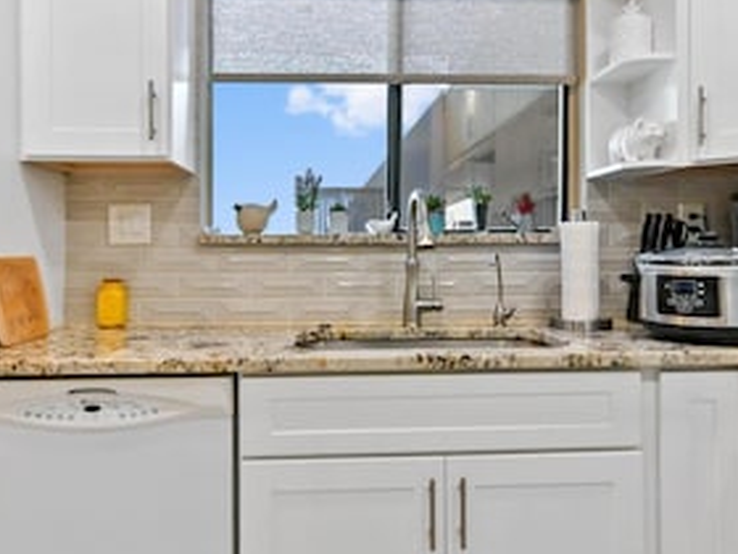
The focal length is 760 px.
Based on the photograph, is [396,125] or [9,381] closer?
[9,381]

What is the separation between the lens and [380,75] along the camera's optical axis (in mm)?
2524

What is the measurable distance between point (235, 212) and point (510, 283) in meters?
0.92

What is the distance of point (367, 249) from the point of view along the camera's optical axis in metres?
2.45

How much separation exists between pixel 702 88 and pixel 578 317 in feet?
2.36

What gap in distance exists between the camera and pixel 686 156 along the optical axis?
6.88 ft

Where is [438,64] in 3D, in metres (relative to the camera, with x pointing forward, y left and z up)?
(2.54, -0.23, 0.71)

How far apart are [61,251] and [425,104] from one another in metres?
1.27

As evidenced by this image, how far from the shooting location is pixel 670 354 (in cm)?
178

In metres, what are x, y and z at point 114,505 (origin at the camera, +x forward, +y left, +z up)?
(1.70, 0.57, -0.51)

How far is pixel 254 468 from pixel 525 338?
0.94 m

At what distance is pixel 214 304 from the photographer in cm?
242

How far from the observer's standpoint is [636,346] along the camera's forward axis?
6.11ft

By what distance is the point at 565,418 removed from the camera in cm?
177

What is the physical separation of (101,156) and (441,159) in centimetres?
111

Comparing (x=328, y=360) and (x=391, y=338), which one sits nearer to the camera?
(x=328, y=360)

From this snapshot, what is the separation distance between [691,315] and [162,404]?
132cm

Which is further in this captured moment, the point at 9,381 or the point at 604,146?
the point at 604,146

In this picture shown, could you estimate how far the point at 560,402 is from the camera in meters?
1.77

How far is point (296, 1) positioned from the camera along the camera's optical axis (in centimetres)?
251

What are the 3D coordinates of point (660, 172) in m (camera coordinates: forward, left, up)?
(2.40, -0.92, 0.33)
